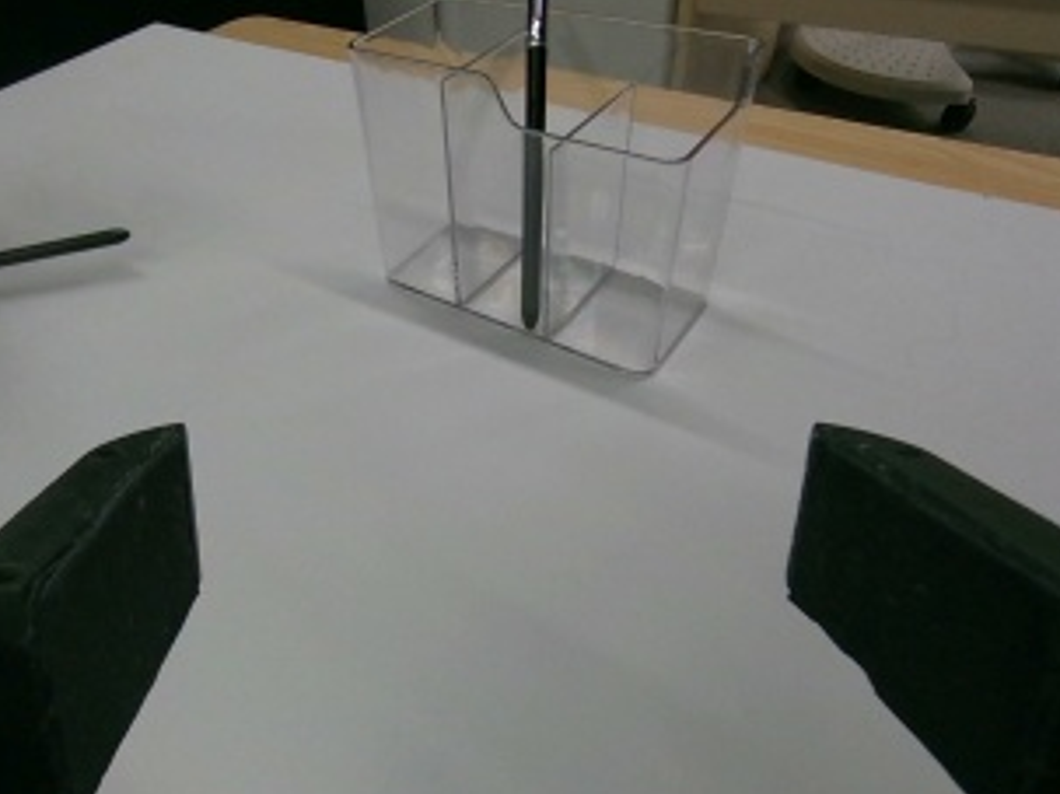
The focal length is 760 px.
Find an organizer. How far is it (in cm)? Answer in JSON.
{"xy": [652, 85], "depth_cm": 26.3}
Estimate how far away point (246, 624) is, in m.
0.220
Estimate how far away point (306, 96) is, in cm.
49.1
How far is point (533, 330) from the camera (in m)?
0.295
